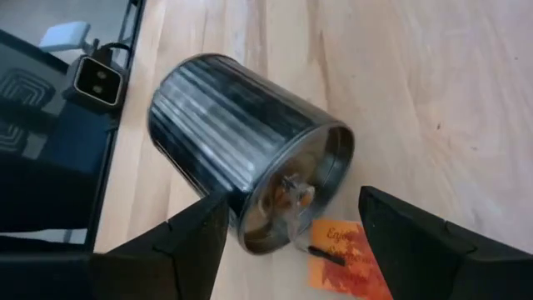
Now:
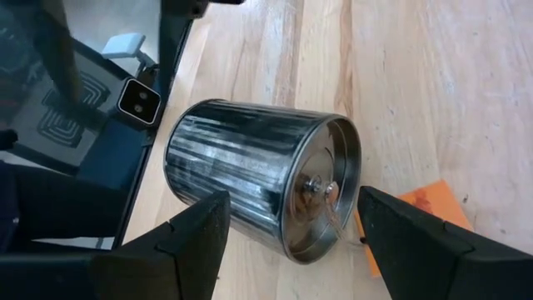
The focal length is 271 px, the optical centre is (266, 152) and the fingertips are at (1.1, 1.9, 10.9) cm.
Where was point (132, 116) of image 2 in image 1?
[91, 97]
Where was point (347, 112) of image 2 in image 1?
[321, 66]
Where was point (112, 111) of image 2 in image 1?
[68, 91]
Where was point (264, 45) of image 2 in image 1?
[229, 11]
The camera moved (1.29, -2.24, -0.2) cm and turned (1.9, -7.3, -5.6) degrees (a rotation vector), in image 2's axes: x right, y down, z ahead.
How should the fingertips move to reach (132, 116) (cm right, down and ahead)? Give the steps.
Match in image 1: (91, 97)
Lens distortion: small
Corrected for the turn = (91, 97) rotated by (-1.9, 7.3, 5.6) degrees = (143, 96)
Shift in y = 96 − 116 = -20 px
Pixels from centre = 96 − 152 = -56 px
Depth = (focal length × move down − pixels from centre × move ahead) ÷ shift = (271 × (-2.24) − (-56) × (-0.2)) ÷ (-20) = (-607.04 − 11.2) ÷ (-20) = -618.24 ÷ (-20) = 30.9 cm
Right of the camera ≈ -15.5 cm
Down from the camera ≈ -4.2 cm
Offset = (right, down, depth) − fingertips = (-15.5, -4.2, 30.9) − (1.1, 1.9, 10.9) = (-16.6, -6.1, 20.0) cm
Between the fingers? no
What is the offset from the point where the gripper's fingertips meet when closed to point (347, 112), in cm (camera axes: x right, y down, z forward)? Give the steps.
Match in image 1: (321, 66)
Lens distortion: small
Corrected for the turn = (321, 66) rotated by (-1.9, 7.3, 5.6) degrees = (365, 80)
Shift in y = 80 − 112 = -32 px
Pixels from centre = 80 − 152 = -72 px
Depth = (focal length × move down − pixels from centre × move ahead) ÷ shift = (271 × (-2.24) − (-72) × (-0.2)) ÷ (-32) = (-607.04 − 14.4) ÷ (-32) = -621.44 ÷ (-32) = 19.4 cm
Right of the camera = (x − centre x) × depth ÷ focal length = (347 − 266) × 19.4 ÷ 271 = 5.8 cm
Down from the camera = (y − centre y) × depth ÷ focal length = (112 − 152) × 19.4 ÷ 271 = -2.9 cm
Offset = (right, down, depth) − fingertips = (5.8, -2.9, 19.4) − (1.1, 1.9, 10.9) = (4.7, -4.8, 8.5) cm
Between the fingers? no
